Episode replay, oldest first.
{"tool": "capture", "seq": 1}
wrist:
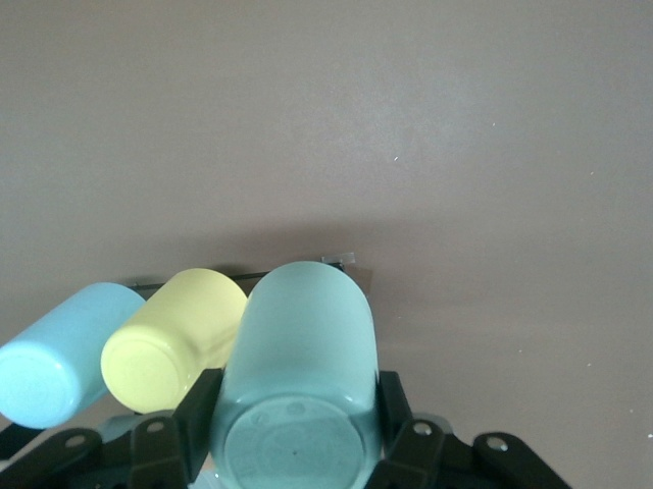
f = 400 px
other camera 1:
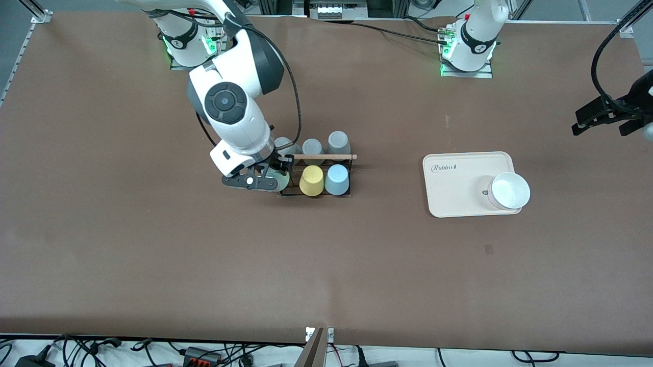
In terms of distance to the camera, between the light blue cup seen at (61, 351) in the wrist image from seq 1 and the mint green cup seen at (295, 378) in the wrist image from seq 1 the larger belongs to the light blue cup.
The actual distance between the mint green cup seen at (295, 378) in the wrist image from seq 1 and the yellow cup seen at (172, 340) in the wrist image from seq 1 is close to 120 mm.
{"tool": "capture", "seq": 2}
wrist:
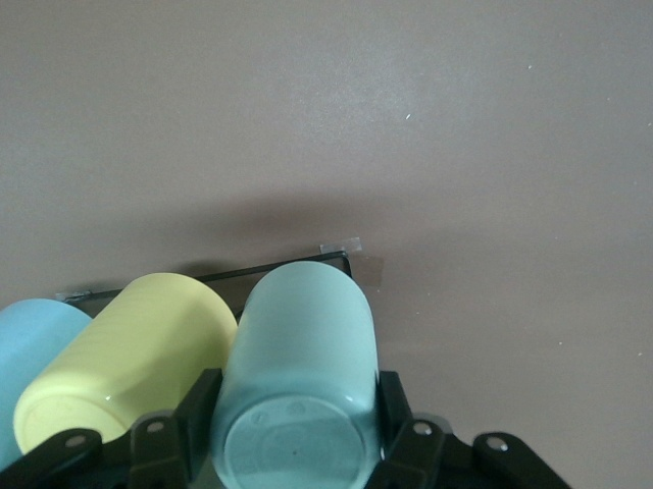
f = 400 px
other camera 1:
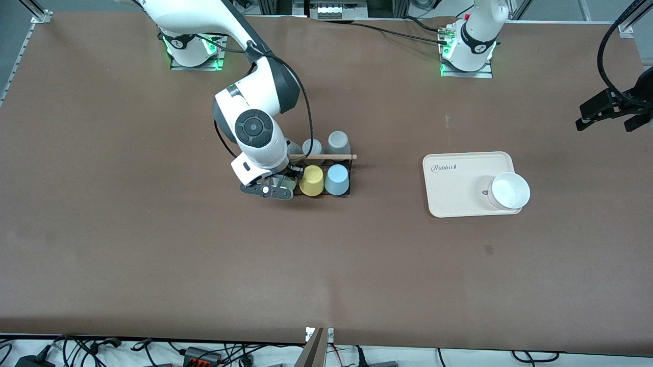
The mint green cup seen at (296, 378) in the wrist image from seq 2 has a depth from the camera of 126 mm.
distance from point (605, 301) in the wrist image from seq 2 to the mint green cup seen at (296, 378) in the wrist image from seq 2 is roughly 295 mm
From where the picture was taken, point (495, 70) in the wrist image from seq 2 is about 271 mm away.
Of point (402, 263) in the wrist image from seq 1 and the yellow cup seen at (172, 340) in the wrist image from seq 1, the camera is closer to the yellow cup seen at (172, 340) in the wrist image from seq 1.
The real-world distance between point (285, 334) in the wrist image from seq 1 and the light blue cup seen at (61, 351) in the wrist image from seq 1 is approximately 166 mm.
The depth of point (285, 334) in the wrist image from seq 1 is 149 mm.
